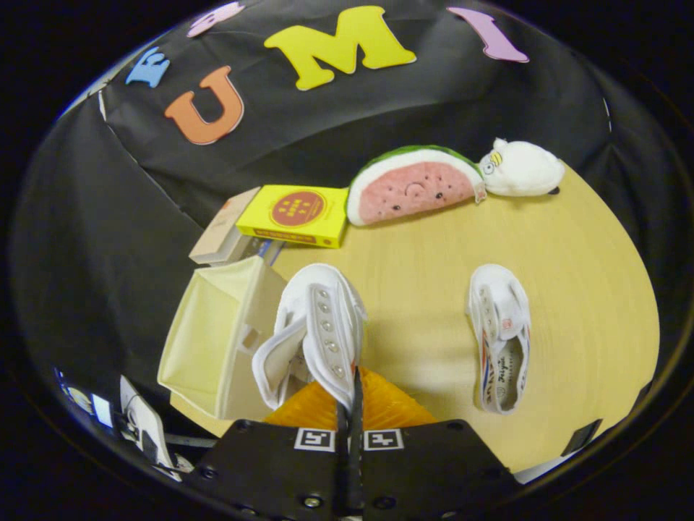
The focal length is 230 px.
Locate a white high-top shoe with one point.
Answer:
[315,329]

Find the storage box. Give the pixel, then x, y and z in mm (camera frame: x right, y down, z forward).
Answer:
(210, 340), at (-274, 179, 379)

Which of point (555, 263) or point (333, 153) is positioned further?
point (333, 153)

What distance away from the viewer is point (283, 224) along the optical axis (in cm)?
52.1

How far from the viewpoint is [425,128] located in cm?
56.6

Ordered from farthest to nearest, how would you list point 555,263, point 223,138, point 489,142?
1. point 223,138
2. point 489,142
3. point 555,263

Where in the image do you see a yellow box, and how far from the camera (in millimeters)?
[297,215], 534 millimeters

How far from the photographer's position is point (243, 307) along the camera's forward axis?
28.3 cm

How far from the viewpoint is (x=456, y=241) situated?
0.414 meters

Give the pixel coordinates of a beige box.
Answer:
(223, 236)

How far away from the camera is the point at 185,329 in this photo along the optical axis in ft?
1.107

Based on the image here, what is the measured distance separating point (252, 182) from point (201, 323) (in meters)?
0.633

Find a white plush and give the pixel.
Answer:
(525, 170)

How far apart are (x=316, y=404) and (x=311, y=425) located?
19 mm

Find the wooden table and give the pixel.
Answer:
[561, 239]

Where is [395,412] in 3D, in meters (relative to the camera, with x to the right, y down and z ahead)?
(0.021, 0.078, 0.081)

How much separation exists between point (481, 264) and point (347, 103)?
0.612 metres

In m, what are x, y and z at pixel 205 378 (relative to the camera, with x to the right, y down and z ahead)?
(-0.272, 0.252, 0.321)

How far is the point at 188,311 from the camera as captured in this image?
0.358 metres

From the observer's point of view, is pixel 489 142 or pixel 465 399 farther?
pixel 489 142

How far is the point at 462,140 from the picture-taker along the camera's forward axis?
57.3 cm

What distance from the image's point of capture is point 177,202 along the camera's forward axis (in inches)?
33.71

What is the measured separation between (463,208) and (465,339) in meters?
0.328
